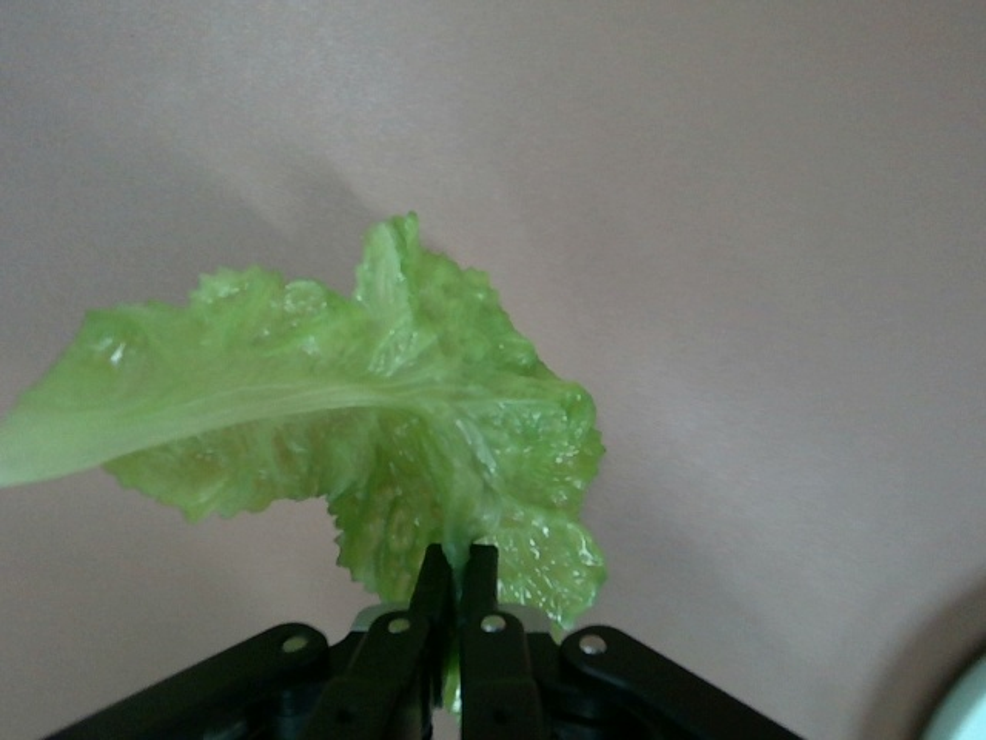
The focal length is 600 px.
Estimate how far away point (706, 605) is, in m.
0.26
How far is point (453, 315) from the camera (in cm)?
15.7
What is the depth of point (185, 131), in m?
0.20
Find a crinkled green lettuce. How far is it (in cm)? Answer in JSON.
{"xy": [372, 433], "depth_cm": 15.2}
